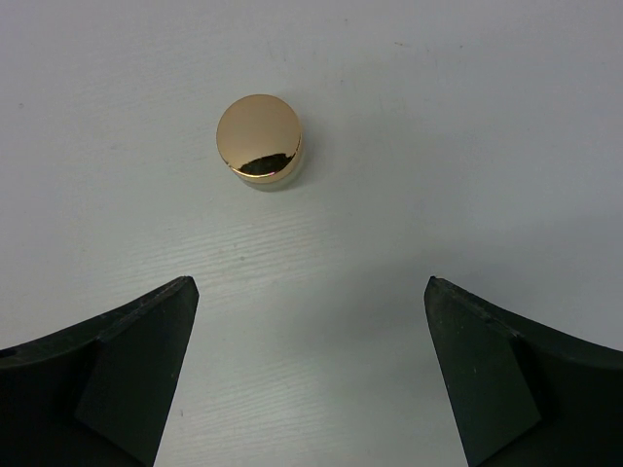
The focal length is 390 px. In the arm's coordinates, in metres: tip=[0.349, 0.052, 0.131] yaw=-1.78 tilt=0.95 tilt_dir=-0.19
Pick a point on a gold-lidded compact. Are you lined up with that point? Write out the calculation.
Gold-lidded compact: pixel (260, 139)
Where the gripper would land if it went straight down: (317, 277)
Error right in the picture ≈ -0.034 m
Error up in the picture ≈ 0.088 m
Picture right, in the arm's axes = (cos(yaw), sin(yaw)) = (cos(-1.78), sin(-1.78)) = (-0.208, -0.978)
Picture up, in the arm's axes = (-sin(yaw), cos(yaw)) = (0.978, -0.208)
Move = error right × picture right + error up × picture up = -0.034 × (-0.208, -0.978) + 0.088 × (0.978, -0.208) = (0.093, 0.015) m
New position = tip + move = (0.349, 0.052) + (0.093, 0.015) = (0.442, 0.067) m
Length of the move = √(0.093² + 0.015²) = 0.094 m
Lined up (within 0.02 m)? 0.094 ≥ 0.02, so no
